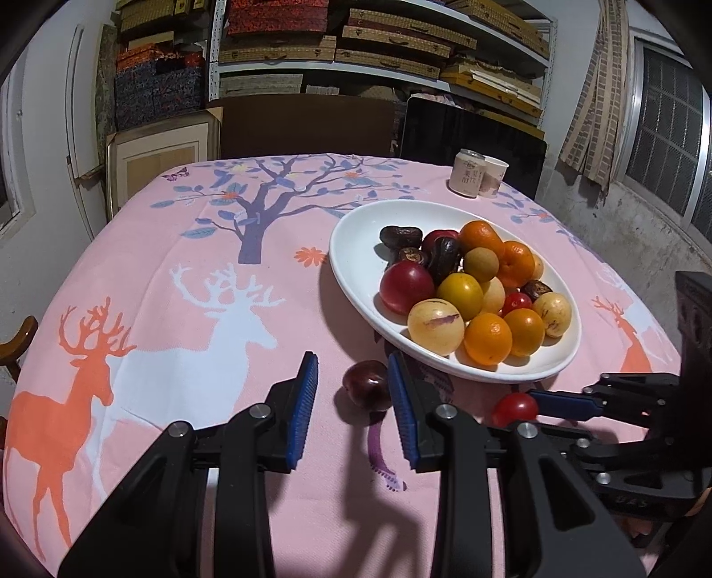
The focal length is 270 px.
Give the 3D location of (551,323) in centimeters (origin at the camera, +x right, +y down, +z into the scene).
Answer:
(17.0, 2.6, 18.9)

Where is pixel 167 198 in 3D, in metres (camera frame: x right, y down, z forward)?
(-0.293, -0.150, 0.344)

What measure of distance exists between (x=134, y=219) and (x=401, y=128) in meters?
1.253

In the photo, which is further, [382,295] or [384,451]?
[382,295]

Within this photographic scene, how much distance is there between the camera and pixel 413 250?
0.241m

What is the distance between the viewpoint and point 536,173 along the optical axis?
1.342m

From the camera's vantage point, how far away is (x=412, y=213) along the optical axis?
321 millimetres

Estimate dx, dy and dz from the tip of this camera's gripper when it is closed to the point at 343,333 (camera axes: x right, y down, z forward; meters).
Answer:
(-0.006, -0.005, 0.070)

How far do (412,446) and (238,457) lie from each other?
0.158ft

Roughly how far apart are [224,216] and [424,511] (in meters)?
0.362

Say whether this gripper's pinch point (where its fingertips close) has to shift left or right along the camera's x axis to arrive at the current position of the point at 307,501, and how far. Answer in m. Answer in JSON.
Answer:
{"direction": "left", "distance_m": 0.023}

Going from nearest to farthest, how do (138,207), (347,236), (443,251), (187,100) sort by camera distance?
(443,251), (347,236), (138,207), (187,100)

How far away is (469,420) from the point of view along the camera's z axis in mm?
72

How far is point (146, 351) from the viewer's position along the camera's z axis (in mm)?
151

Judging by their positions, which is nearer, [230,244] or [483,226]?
[483,226]

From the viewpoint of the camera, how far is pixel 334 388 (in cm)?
16.6

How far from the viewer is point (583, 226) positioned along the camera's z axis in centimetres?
116.7

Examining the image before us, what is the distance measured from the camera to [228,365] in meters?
0.163

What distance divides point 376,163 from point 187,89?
1162mm

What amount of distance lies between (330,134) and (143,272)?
46.50 inches

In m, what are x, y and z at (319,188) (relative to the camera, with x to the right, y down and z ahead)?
(-0.052, -0.168, 0.416)

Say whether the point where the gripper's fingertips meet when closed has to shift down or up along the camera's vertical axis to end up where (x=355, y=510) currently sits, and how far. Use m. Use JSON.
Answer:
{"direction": "down", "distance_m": 0.078}

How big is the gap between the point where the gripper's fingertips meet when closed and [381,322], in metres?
0.041

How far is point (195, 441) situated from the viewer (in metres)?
0.065

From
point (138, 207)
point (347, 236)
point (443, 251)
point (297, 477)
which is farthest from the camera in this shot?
point (138, 207)

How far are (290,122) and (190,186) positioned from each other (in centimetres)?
90.2

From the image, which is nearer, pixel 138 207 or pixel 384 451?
pixel 384 451
